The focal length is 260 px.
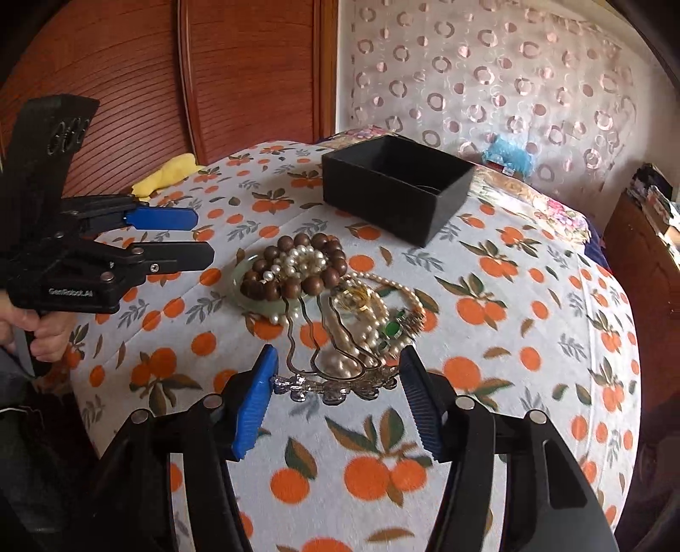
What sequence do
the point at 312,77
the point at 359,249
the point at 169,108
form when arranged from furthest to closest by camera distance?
the point at 312,77
the point at 169,108
the point at 359,249

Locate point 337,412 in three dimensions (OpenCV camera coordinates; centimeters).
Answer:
(-0.1, 7.2, 13.7)

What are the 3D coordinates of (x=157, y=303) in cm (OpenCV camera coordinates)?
(-15.7, 1.5, 18.7)

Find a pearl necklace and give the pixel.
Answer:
[383,314]

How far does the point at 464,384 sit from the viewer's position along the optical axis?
5.74 inches

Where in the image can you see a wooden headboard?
[148, 85]

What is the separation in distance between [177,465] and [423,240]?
0.831 ft

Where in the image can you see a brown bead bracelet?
(293, 268)

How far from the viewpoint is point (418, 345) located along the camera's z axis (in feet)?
0.546

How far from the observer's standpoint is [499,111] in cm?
128.3

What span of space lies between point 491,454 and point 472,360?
0.119 metres

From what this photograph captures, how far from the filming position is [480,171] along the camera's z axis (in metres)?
1.070

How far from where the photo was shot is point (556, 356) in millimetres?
152

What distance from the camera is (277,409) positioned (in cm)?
13.8

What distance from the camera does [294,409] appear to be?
13.8cm

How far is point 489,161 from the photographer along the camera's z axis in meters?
1.462

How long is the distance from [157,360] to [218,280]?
0.278 feet

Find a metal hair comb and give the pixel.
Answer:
(331, 382)

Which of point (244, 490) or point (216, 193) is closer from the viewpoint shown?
point (244, 490)

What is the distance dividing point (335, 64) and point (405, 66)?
0.618m

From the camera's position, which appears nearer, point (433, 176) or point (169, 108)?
point (433, 176)
